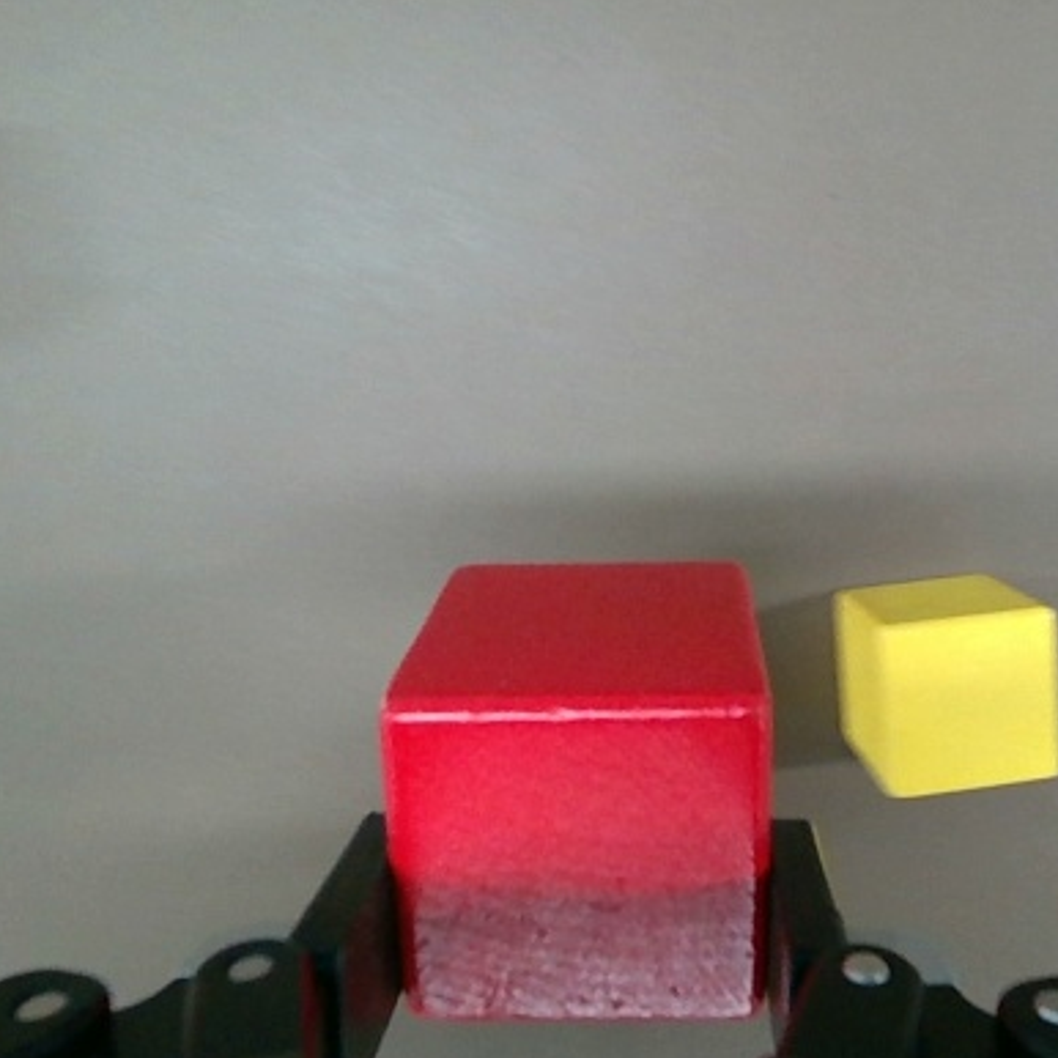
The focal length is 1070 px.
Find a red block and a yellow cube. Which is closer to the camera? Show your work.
Red block: at (579, 708), depth ~ 13.2 cm
Yellow cube: at (952, 700), depth ~ 29.0 cm
Comparison: 13.2 < 29.0
Answer: red block
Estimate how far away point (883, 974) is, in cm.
11.3
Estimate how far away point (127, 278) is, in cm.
30.6
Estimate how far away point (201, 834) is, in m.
0.33
